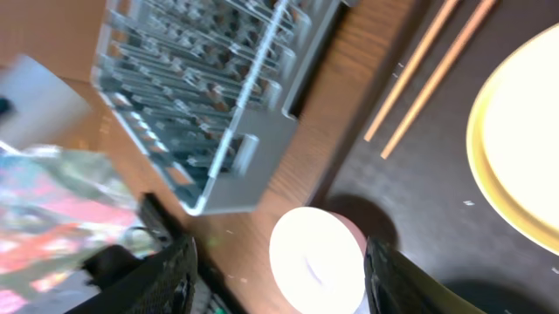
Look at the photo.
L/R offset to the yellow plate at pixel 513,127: 19.5 cm right
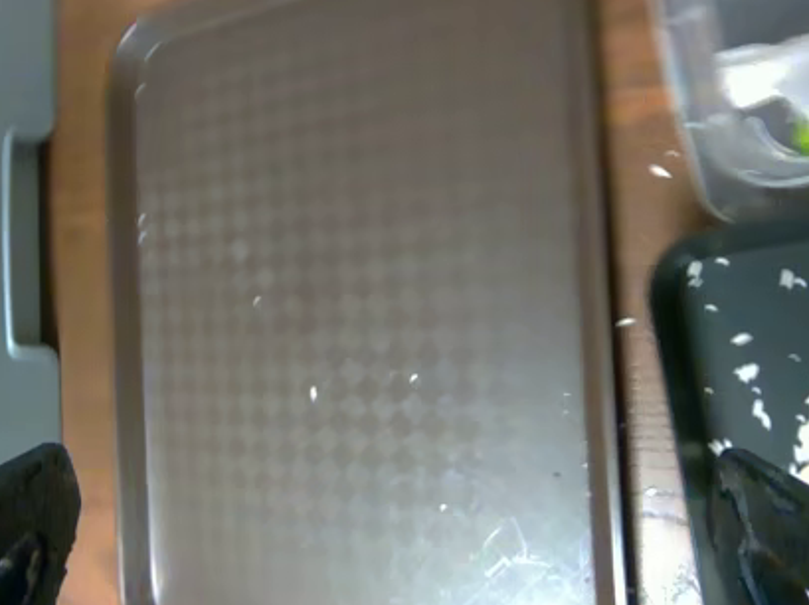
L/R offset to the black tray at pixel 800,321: 15.9 cm right
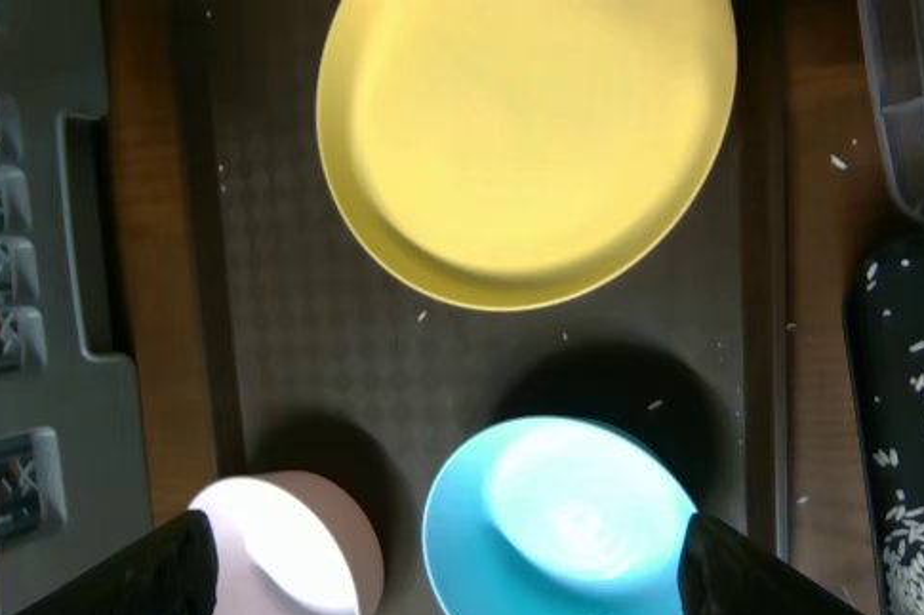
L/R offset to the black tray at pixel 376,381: 3.5 cm left
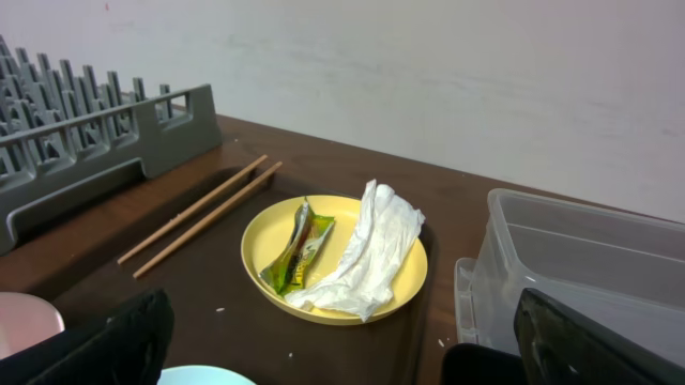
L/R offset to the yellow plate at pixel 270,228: 7.8 cm left
